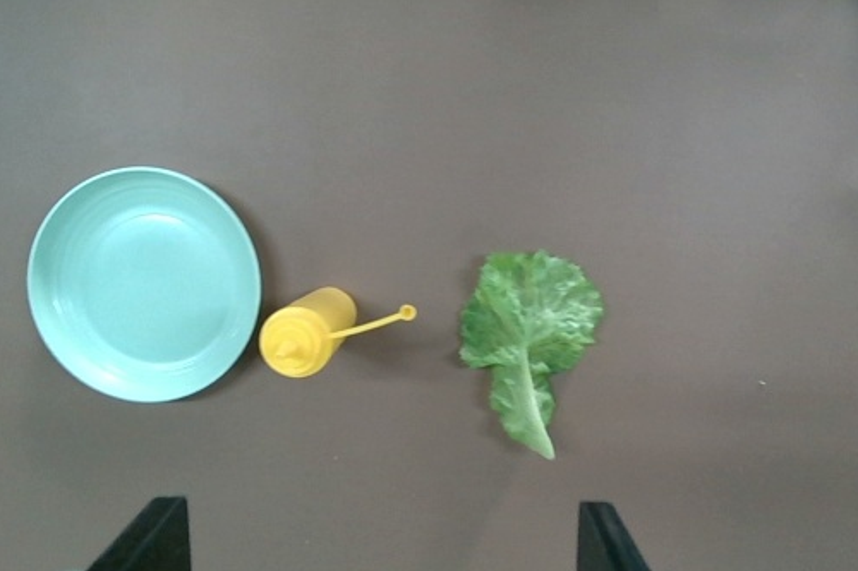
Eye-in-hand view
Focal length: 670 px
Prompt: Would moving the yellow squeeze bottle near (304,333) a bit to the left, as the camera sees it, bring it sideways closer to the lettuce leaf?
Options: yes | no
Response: no

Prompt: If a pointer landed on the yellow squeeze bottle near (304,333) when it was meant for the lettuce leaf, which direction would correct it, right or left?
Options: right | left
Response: right

